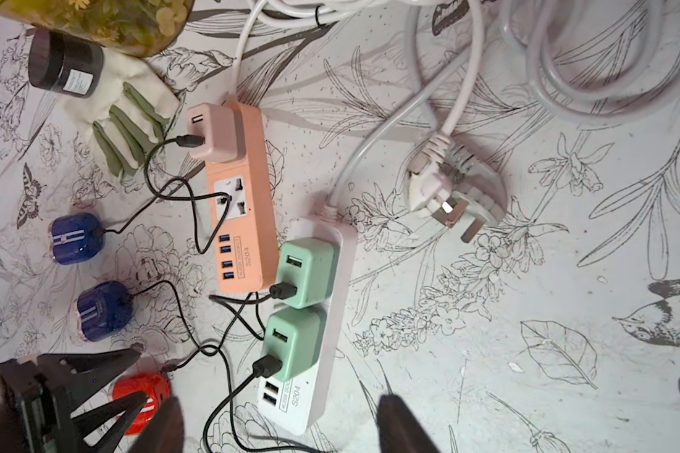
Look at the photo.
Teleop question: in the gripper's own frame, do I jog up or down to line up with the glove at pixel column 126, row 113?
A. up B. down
B. down
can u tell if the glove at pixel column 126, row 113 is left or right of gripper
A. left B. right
A. left
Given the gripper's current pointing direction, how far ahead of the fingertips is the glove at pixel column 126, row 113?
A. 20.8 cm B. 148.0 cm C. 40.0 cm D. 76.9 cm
C. 40.0 cm
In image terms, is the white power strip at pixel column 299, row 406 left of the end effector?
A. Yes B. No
B. No
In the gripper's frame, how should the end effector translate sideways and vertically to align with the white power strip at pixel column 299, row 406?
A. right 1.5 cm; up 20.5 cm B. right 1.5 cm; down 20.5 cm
B. right 1.5 cm; down 20.5 cm
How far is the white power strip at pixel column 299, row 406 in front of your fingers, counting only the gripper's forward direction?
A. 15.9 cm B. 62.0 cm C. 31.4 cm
A. 15.9 cm
